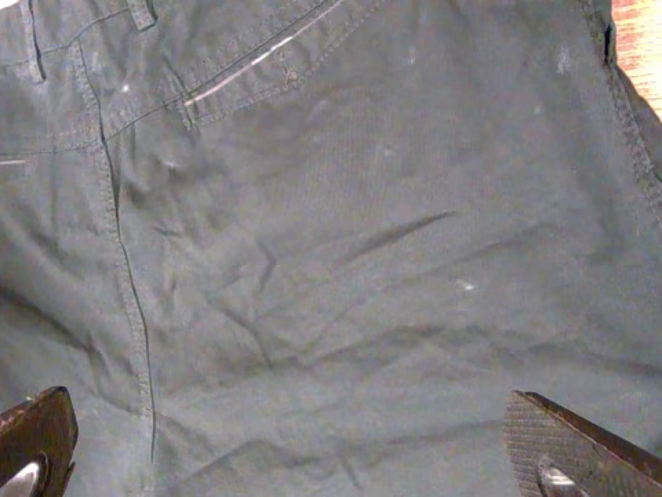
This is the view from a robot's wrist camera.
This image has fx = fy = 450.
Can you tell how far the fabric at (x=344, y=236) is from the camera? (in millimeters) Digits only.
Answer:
246
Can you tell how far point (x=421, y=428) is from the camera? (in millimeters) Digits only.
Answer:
247
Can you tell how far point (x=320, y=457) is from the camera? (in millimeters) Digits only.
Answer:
262
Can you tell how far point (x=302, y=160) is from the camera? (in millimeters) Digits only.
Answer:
247
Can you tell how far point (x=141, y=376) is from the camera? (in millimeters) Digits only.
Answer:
283
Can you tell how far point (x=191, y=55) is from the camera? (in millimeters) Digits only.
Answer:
254
